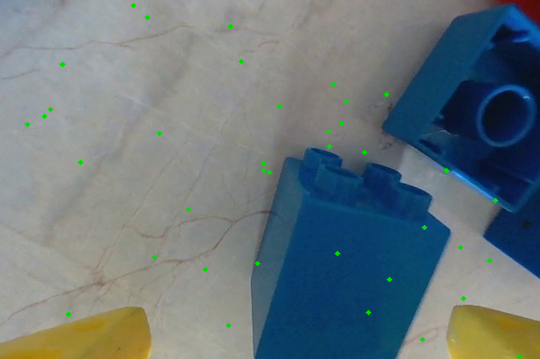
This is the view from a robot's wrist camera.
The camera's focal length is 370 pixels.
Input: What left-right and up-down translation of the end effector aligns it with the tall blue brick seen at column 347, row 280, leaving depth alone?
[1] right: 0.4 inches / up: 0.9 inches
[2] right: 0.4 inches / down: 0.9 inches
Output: [1] right: 0.4 inches / up: 0.9 inches
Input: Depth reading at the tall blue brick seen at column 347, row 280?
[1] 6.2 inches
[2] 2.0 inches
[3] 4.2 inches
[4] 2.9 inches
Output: [4] 2.9 inches
